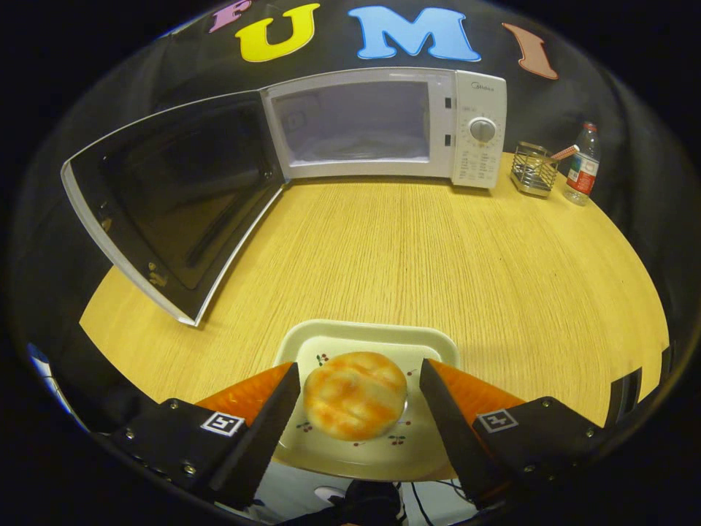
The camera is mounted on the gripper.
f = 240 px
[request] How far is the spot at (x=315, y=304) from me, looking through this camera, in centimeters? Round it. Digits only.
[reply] 24
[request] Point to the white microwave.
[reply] (x=478, y=131)
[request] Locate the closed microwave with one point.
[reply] not in frame
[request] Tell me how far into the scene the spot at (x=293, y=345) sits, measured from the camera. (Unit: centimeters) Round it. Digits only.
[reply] 20
